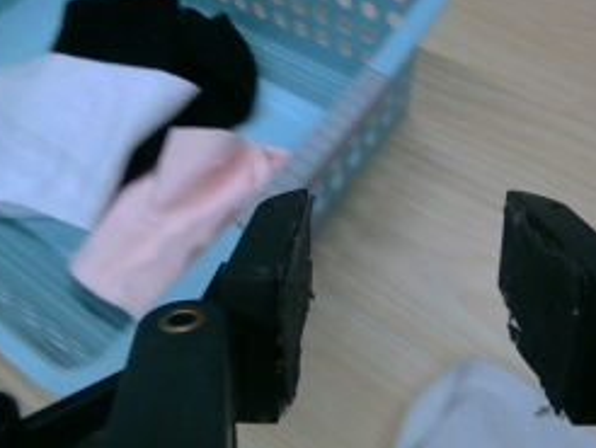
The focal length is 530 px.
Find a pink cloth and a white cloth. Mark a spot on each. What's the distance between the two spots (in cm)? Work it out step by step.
Pink cloth: pixel (170, 214), depth ≈ 24.0 cm
White cloth: pixel (30, 131), depth ≈ 25.7 cm
Gap across the image ≈ 8.5 cm
Depth gap = 25.7 - 24.0 = 1.7 cm
Distance = √(gap across the image² + depth gap²) = √(8.5² + 1.7²) = 8.7 cm
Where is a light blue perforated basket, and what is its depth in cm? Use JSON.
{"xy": [330, 1], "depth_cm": 26.7}
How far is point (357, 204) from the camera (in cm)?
26.4
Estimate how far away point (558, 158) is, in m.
0.277
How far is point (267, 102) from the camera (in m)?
0.296
